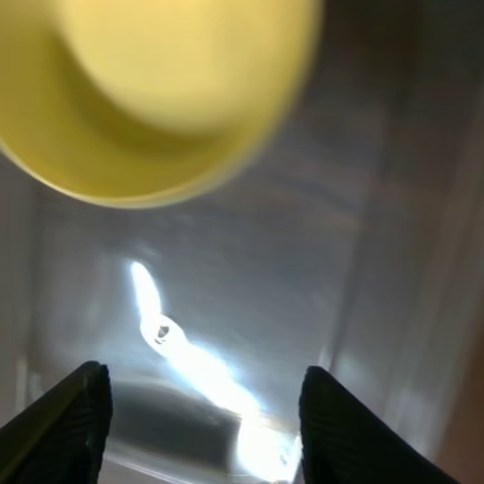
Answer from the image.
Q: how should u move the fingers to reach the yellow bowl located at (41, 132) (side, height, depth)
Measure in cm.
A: About 5.7 cm to the left, 4.2 cm up and 8.4 cm forward.
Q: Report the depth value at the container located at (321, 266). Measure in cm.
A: About 19.3 cm.
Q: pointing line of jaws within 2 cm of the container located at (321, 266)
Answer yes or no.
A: No.
